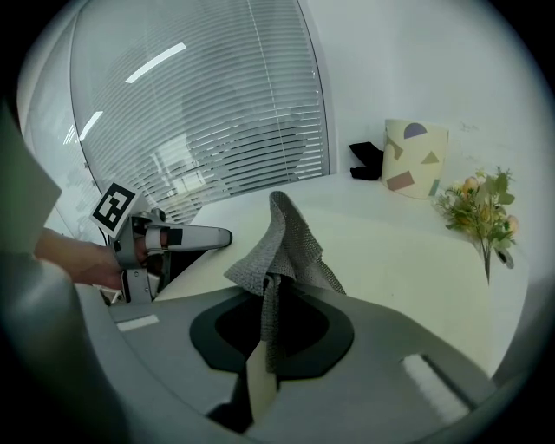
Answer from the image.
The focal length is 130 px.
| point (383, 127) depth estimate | 35 centimeters. |
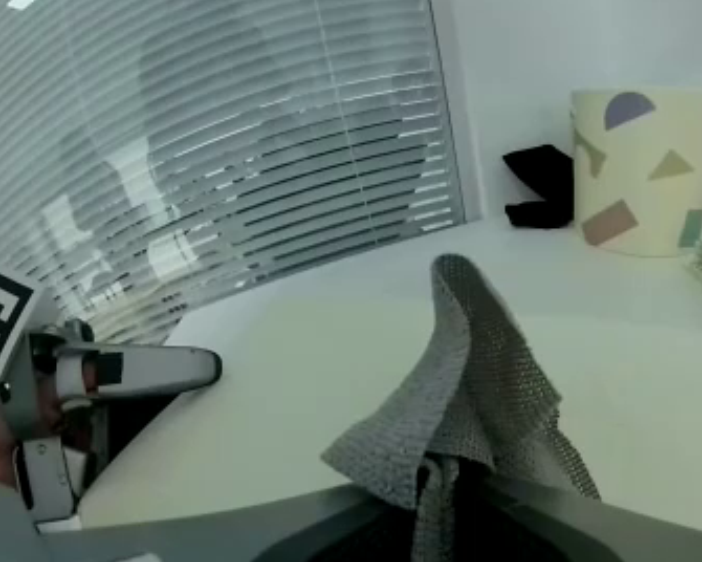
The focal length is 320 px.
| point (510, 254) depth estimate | 36 centimeters. |
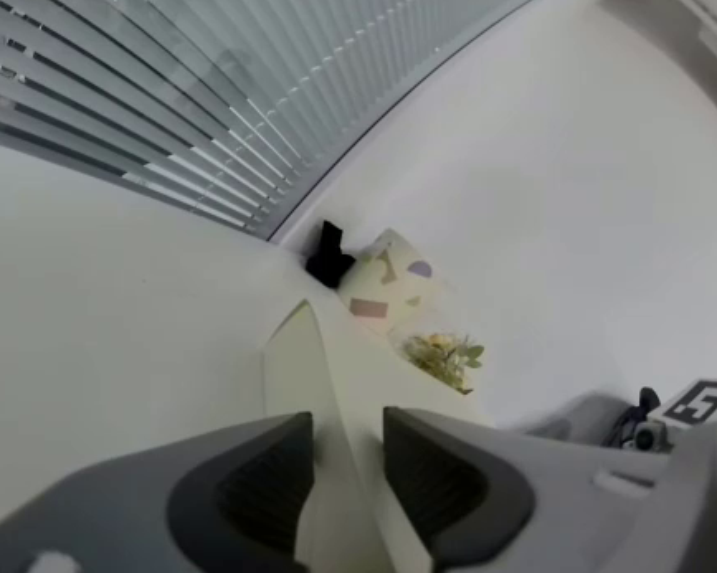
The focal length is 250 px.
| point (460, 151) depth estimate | 66 centimeters. |
